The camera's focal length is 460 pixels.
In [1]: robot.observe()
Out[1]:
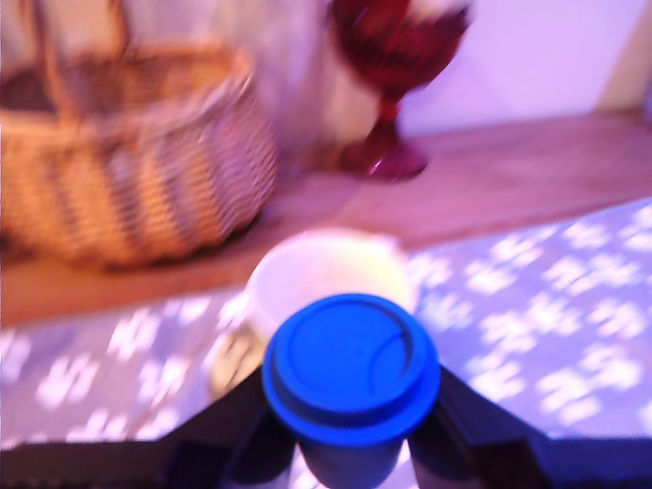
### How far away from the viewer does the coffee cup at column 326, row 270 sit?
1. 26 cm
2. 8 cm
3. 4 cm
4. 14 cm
1.

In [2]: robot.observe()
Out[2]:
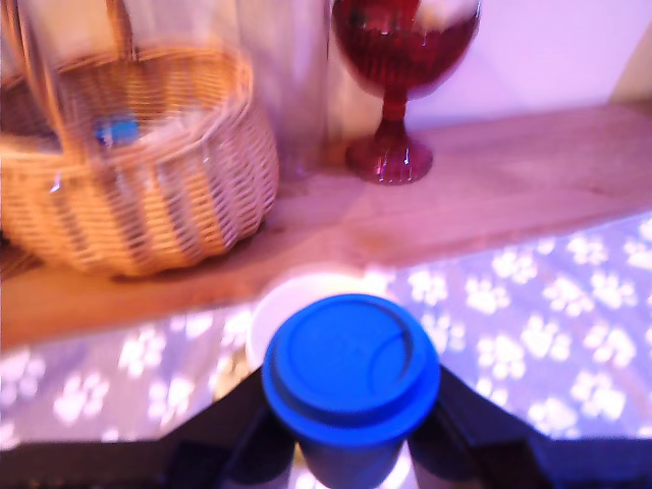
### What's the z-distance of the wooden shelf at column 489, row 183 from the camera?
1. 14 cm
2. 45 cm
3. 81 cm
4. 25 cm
2.

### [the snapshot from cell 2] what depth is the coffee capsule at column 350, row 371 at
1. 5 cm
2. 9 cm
2.

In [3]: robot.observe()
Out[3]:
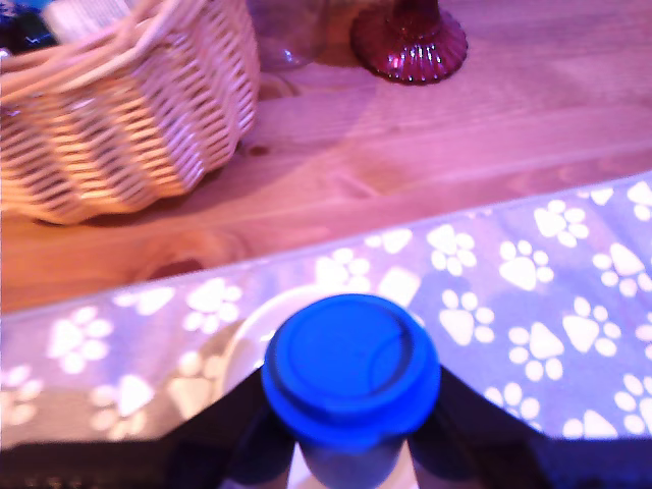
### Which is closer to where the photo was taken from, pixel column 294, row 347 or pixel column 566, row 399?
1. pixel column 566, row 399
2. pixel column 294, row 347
2.

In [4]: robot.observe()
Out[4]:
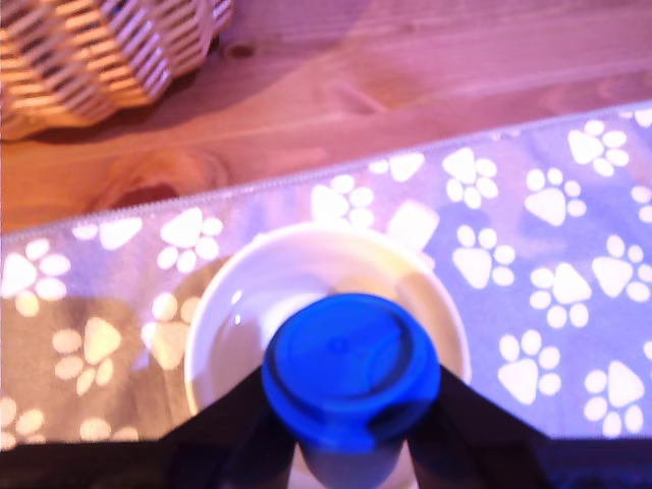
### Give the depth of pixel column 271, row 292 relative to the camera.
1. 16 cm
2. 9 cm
1.

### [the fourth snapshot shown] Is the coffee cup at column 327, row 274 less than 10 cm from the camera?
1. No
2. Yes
1.

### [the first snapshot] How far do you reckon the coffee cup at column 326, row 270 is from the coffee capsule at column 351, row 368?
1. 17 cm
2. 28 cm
1.

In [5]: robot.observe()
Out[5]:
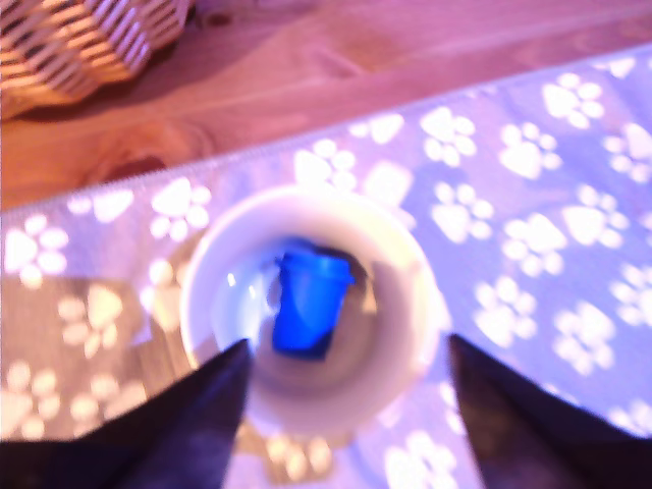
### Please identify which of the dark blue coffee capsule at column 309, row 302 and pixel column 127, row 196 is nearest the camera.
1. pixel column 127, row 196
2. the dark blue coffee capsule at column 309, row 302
2.

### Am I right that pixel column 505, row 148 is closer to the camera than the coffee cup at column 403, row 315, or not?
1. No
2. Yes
1.

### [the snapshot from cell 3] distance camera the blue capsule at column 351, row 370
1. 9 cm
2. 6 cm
1.

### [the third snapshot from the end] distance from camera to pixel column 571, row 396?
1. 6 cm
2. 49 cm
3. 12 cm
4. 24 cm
4.

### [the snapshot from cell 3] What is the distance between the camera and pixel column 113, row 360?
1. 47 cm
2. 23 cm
2.

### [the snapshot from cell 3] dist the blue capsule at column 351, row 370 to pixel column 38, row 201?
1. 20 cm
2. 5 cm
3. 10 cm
1.

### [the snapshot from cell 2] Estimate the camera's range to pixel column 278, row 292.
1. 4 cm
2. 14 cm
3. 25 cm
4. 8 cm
3.

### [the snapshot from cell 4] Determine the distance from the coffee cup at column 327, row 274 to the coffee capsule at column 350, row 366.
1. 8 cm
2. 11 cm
1.

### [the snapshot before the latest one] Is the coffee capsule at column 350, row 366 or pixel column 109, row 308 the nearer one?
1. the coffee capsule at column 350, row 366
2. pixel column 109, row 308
1.

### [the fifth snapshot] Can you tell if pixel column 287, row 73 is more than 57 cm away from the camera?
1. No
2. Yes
1.

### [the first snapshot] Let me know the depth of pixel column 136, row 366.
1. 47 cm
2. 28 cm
2.

